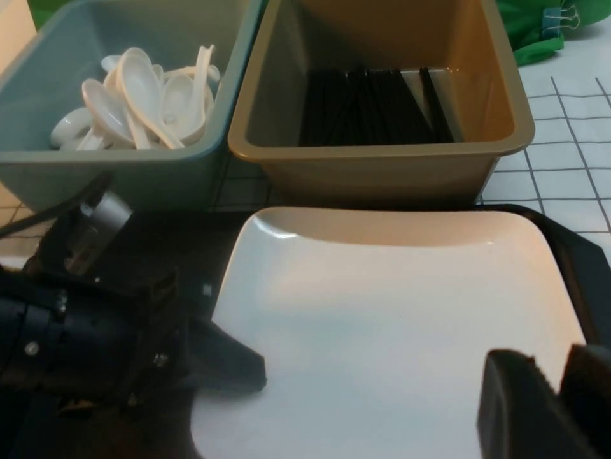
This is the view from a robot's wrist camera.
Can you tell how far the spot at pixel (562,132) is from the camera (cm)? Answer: 55.7
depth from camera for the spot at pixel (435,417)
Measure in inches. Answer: 14.0
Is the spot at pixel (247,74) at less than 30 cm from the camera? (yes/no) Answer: no
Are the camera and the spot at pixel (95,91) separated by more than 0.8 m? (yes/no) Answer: no
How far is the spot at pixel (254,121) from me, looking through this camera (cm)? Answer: 47.5
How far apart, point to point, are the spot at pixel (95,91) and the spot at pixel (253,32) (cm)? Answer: 15.9
